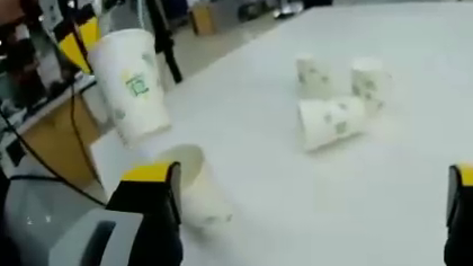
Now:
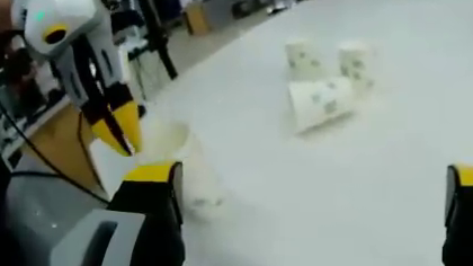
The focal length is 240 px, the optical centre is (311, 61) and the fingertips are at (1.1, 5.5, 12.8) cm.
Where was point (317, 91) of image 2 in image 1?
[328, 111]
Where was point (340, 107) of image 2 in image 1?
[350, 127]
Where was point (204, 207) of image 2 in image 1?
[214, 224]
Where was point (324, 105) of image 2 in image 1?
[335, 125]
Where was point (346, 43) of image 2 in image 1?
[358, 61]
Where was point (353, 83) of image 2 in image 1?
[364, 104]
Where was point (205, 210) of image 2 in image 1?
[215, 226]
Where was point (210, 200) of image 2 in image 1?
[219, 217]
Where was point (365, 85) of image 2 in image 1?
[376, 105]
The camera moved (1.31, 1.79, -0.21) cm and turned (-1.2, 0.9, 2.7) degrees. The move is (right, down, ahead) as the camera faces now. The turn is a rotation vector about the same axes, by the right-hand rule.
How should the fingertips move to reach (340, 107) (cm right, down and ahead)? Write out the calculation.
Same point in image 1: (350, 127)
Lens distortion: too large to triangulate
Depth by eye: about 30.9 cm
Right of the camera: about 3.7 cm
Down from the camera: about 6.1 cm
Offset = (right, down, depth) - fingertips = (3.7, 6.1, 30.9) - (1.1, 5.5, 12.8) = (2.6, 0.6, 18.1) cm
Would closing now pinch that exact spot? no
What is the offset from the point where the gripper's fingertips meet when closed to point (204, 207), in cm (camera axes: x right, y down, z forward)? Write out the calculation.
Same point in image 1: (214, 224)
Lens distortion: too large to triangulate
Depth by eye: about 19.4 cm
Right of the camera: about -11.0 cm
Down from the camera: about 15.1 cm
Offset = (right, down, depth) - fingertips = (-11.0, 15.1, 19.4) - (1.1, 5.5, 12.8) = (-12.1, 9.6, 6.6) cm
Would closing now pinch that exact spot? no
